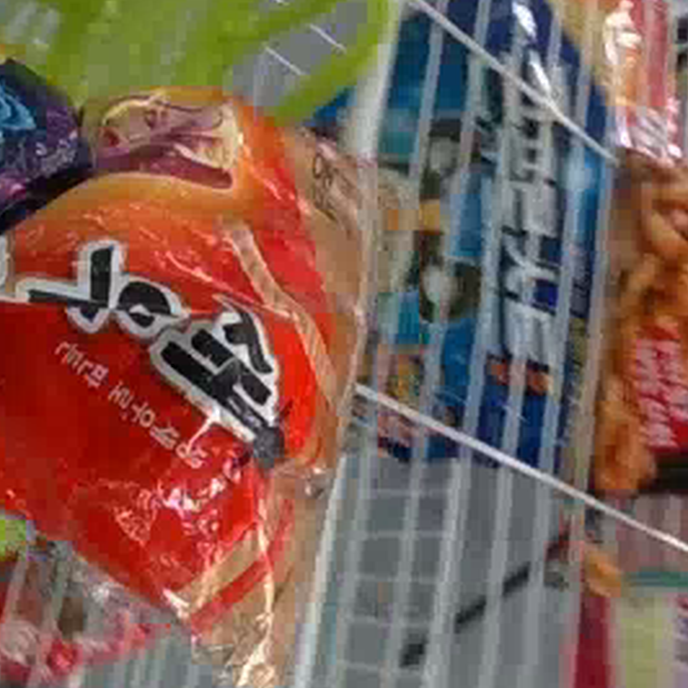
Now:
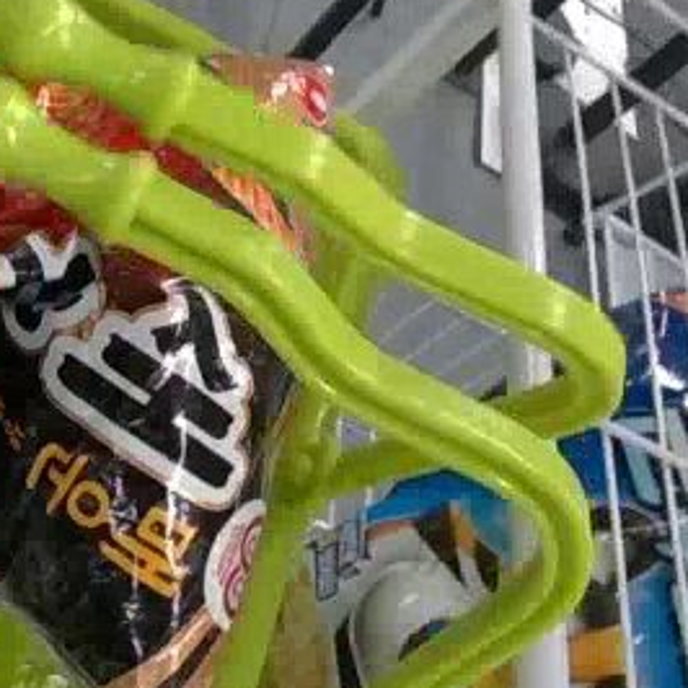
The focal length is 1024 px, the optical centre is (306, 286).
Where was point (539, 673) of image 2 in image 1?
[362, 141]
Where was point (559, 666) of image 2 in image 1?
[375, 139]
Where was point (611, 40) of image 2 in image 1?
out of view
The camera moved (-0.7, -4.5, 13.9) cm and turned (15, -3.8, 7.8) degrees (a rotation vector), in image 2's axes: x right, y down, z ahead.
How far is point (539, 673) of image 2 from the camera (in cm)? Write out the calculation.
Match in image 1: (362, 141)
Lens distortion: small
Corrected for the turn = (362, 141) rotated by (-15, 3.8, -7.8) degrees = (428, 399)
Parallax in y = 399 - 673 = -274 px
Pixels from centre = 399 - 286 = 113 px
Depth = (focal length * move down - pixels from centre * move ahead) / parallax = (1024 * (-4.5) - 113 * 13.9) / (-274) = (-4608 - 1570.7) / (-274) = -6178.7 / (-274) = 22.6 cm
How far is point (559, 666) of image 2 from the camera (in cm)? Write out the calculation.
Match in image 1: (375, 139)
Lens distortion: small
Corrected for the turn = (375, 139) rotated by (-15, 3.8, -7.8) degrees = (441, 395)
Parallax in y = 395 - 666 = -271 px
Pixels from centre = 395 - 286 = 109 px
Depth = (focal length * move down - pixels from centre * move ahead) / parallax = (1024 * (-4.5) - 109 * 13.9) / (-271) = (-4608 - 1515.1) / (-271) = -6123.1 / (-271) = 22.6 cm
